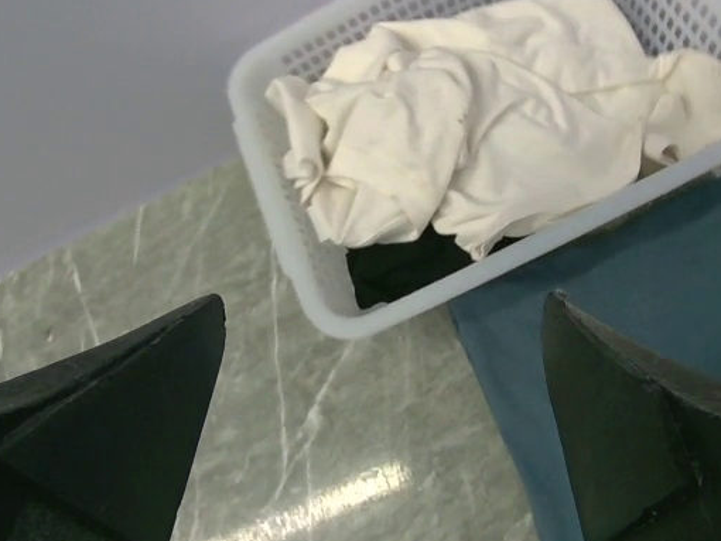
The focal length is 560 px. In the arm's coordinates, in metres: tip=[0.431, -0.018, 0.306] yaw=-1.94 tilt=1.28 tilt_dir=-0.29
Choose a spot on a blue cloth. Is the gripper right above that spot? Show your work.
Blue cloth: at (704, 280)
Spot straight below the gripper: (499, 412)
Error right in the image ≈ 0.147 m
Error up in the image ≈ 0.083 m
Image right, in the arm's axes = (cos(yaw), sin(yaw)) = (cos(-1.94), sin(-1.94)) = (-0.361, -0.933)
Image up, in the arm's axes = (-sin(yaw), cos(yaw)) = (0.933, -0.361)
Move = error right × image right + error up × image up = 0.147 × (-0.361, -0.933) + 0.083 × (0.933, -0.361) = (0.024, -0.167) m
Goal = tip + move = (0.431, -0.018) + (0.024, -0.167) = (0.455, -0.185) m
Distance to move = √(0.024² + (-0.167)²) = 0.169 m
Lined up (within 0.02 m)? 0.169 ≥ 0.02, so no
